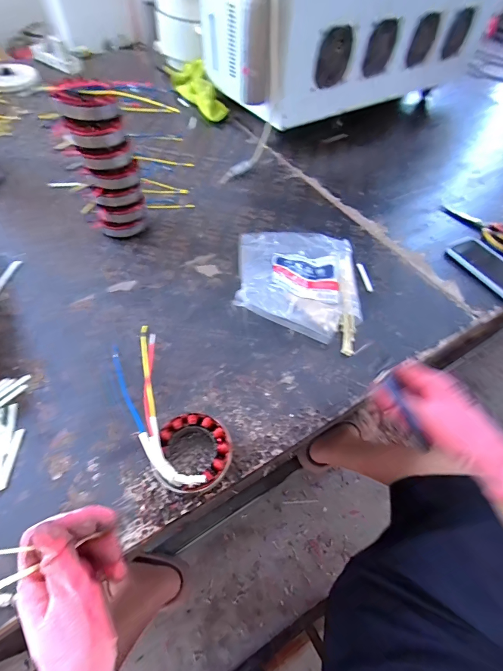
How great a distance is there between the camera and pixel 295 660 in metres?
0.67

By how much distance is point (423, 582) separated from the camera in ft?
1.35

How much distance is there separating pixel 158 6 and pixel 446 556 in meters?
1.48

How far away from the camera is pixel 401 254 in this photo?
0.62 meters

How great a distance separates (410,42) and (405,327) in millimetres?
853

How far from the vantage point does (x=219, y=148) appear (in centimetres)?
83.1

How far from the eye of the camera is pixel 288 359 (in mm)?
476

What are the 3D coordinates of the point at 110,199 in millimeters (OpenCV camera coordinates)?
(-239, -230, 555)

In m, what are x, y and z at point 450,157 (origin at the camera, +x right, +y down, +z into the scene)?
(0.552, -0.494, 0.912)

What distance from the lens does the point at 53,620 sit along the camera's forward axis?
0.23m

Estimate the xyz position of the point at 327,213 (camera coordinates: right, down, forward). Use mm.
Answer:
(163, -261, 702)

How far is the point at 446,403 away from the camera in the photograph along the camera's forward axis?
1.080 feet

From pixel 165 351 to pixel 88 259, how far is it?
0.24m

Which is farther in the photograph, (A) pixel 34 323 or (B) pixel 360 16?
(B) pixel 360 16

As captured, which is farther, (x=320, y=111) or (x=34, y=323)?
(x=320, y=111)

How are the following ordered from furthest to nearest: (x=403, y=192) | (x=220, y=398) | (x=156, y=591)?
(x=403, y=192)
(x=156, y=591)
(x=220, y=398)

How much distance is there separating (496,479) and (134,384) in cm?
40.8

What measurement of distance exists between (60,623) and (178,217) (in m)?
0.60

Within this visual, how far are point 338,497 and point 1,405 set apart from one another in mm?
806

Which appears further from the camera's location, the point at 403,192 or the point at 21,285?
the point at 403,192

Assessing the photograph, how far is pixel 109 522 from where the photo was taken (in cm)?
28.5

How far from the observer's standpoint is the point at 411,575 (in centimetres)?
42.5

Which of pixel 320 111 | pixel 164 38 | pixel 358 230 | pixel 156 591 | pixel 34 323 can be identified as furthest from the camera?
pixel 164 38
